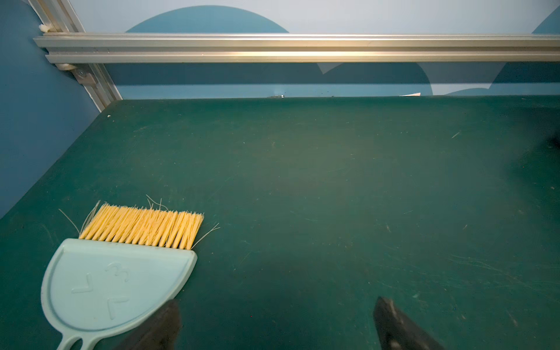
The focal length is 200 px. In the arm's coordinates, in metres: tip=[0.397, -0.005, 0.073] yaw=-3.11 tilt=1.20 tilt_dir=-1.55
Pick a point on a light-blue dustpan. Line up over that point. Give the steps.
Light-blue dustpan: pixel (114, 285)
Going straight down, the gripper lands at: (276, 322)
Gap right in the image ~ -0.124 m
Gap up in the image ~ 0.022 m
Image right, in the arm's axes = (cos(yaw), sin(yaw)) = (cos(-3.11), sin(-3.11)) = (-1.000, -0.032)
Image up, in the arm's axes = (-sin(yaw), cos(yaw)) = (0.032, -1.000)
Move = gap right * image right + gap up * image up = -0.124 * (-1.000, -0.032) + 0.022 * (0.032, -1.000) = (0.125, -0.018) m
New position = tip + move = (0.397, -0.005) + (0.125, -0.018) = (0.522, -0.023) m
Distance to move = sqrt(0.125**2 + (-0.018)**2) = 0.126 m
Lined up already (within 0.02 m)? 0.126 >= 0.02, so no
